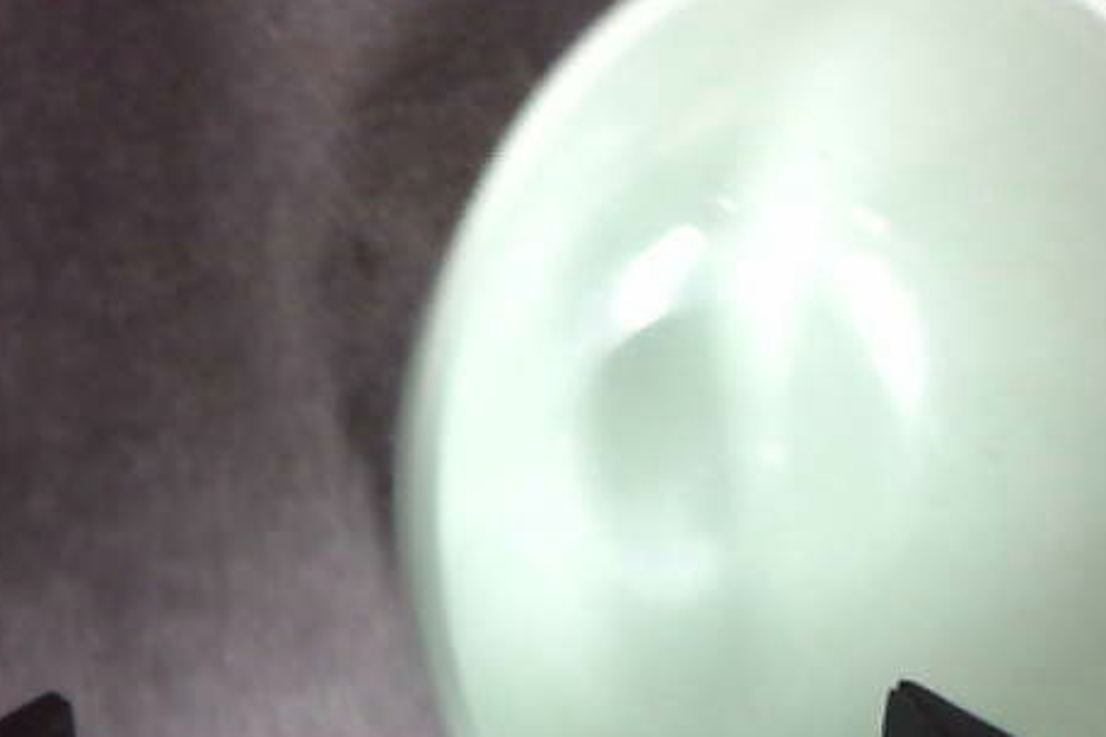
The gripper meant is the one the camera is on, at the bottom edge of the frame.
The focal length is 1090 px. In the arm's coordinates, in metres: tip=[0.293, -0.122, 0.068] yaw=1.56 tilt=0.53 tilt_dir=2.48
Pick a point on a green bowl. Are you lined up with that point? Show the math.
Green bowl: at (829, 363)
Where the gripper would land: (487, 716)
Gap right in the picture ≈ 0.074 m
Gap up in the picture ≈ 0.048 m
Picture right, in the arm's axes = (cos(yaw), sin(yaw)) = (cos(1.56), sin(1.56)) = (0.011, 1.000)
Picture up, in the arm's axes = (-sin(yaw), cos(yaw)) = (-1.000, 0.011)
Move = gap right * picture right + gap up * picture up = 0.074 * (0.011, 1.000) + 0.048 * (-1.000, 0.011) = (-0.047, 0.075) m
Target = tip + move = (0.293, -0.122) + (-0.047, 0.075) = (0.246, -0.047) m
Length of the move = sqrt((-0.047)^2 + 0.075^2) = 0.089 m
Lined up (within 0.02 m)? 0.089 >= 0.02, so no
